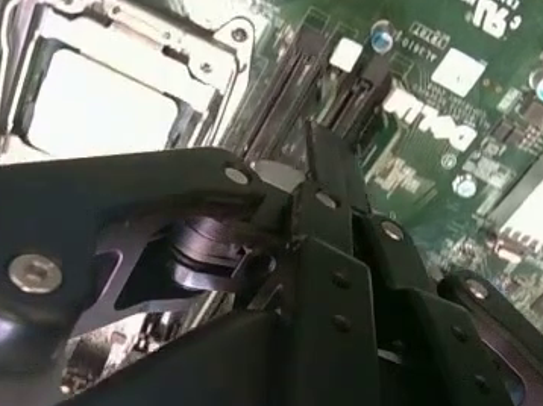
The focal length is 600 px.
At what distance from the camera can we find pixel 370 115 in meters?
0.190

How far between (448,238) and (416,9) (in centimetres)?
8.7

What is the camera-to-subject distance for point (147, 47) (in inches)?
7.31

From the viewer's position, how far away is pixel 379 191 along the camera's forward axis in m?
0.214

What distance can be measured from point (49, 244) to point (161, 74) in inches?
4.68

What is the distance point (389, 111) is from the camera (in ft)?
0.576

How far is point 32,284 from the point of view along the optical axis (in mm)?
73

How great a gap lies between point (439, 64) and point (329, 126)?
40 mm

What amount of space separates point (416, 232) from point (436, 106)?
0.165 ft

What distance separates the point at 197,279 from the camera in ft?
0.371

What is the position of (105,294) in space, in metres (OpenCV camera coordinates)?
(-0.027, 0.015, 0.100)

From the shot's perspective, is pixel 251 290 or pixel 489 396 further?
pixel 251 290

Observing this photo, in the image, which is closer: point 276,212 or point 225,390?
point 225,390

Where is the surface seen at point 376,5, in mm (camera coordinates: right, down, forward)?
(32, -60, 179)

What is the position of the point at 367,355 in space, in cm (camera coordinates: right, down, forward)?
(1.3, 2.1, 8.3)

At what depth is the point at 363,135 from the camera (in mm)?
190

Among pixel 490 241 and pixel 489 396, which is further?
pixel 490 241

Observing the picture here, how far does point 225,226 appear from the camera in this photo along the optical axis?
0.117m

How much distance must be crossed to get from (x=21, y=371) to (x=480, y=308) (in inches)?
3.26

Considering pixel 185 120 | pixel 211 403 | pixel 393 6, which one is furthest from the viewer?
pixel 185 120

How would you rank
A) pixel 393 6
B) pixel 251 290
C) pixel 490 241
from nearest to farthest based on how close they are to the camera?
1. pixel 251 290
2. pixel 393 6
3. pixel 490 241

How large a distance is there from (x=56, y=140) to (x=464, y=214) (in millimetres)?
146

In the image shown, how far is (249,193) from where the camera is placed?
123 mm
